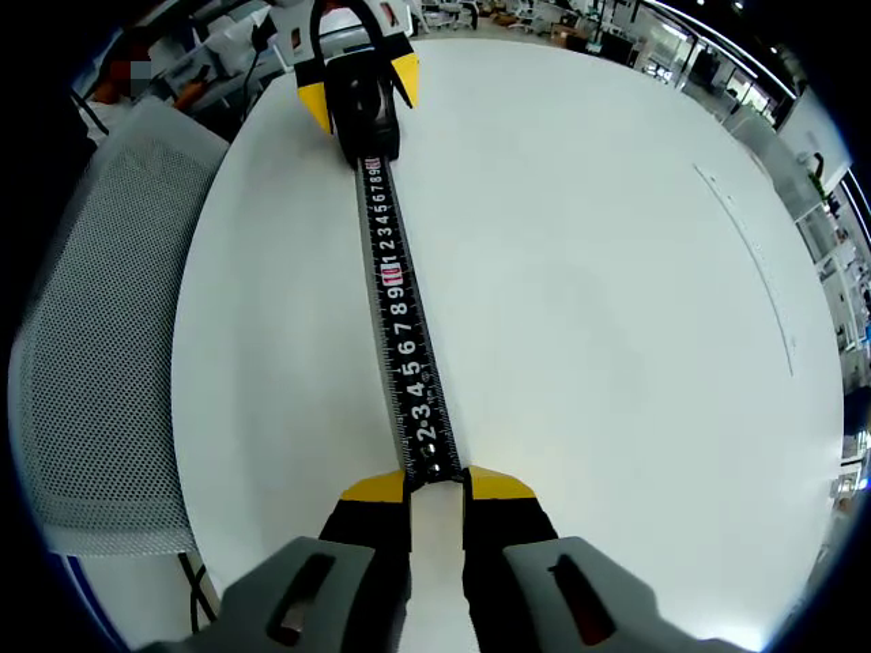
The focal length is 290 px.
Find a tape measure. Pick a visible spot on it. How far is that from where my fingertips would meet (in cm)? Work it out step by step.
Where the fingertips would meet: pixel (448, 468), depth ≈ 12.5 cm
Tape measure: pixel (410, 370), depth ≈ 12.4 cm
Forward = object depth - fingertip depth = 12.4 - 12.5 = -0.1 cm
Right of the fingertips ≈ -1.7 cm
Down from the fingertips ≈ -4.7 cm
Straight-line distance = sqrt(forward^2 + right^2 + down^2) = sqrt((-0.1)^2 + (-1.7)^2 + (-4.7)^2) = 5.0 cm
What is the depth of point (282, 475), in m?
0.127
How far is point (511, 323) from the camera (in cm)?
15.1
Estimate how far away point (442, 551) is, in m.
0.115
